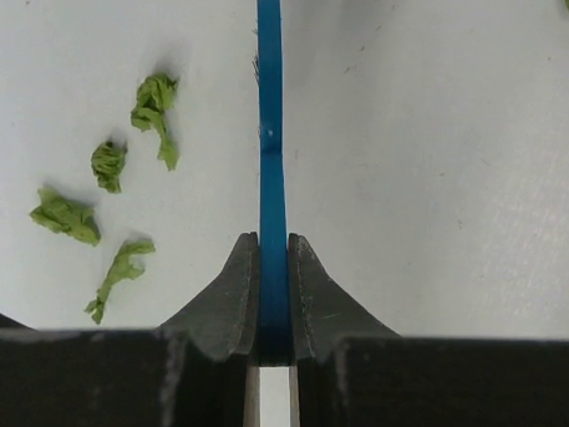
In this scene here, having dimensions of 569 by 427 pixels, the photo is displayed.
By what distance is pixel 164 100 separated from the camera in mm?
332

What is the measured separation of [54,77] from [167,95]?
110 millimetres

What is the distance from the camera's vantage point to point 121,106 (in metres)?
0.355

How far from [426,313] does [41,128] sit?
325 mm

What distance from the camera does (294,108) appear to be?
316mm

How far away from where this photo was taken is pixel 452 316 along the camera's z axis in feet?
1.032

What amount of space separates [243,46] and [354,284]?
17.7cm

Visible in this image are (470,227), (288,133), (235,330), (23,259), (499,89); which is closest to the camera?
(235,330)

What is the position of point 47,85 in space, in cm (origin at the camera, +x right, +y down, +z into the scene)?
(-18.8, -10.2, 37.1)

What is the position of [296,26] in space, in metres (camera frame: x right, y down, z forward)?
(0.007, -0.121, 0.304)

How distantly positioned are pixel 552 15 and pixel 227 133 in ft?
0.689

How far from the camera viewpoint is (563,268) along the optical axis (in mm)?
287

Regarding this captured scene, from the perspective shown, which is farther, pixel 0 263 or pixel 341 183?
pixel 0 263

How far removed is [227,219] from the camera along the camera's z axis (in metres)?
0.348

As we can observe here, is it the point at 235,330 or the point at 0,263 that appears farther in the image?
the point at 0,263

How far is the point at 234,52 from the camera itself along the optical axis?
320mm

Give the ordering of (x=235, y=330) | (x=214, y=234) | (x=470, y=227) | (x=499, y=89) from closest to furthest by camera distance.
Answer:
(x=235, y=330)
(x=499, y=89)
(x=470, y=227)
(x=214, y=234)

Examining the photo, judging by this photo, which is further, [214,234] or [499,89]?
[214,234]

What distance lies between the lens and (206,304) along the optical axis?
9.1cm

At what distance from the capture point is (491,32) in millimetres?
271

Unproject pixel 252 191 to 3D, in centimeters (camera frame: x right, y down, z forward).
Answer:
(-2.4, -1.7, 33.8)

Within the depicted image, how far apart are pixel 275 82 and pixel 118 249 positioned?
0.274m

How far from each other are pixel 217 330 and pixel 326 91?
0.825ft
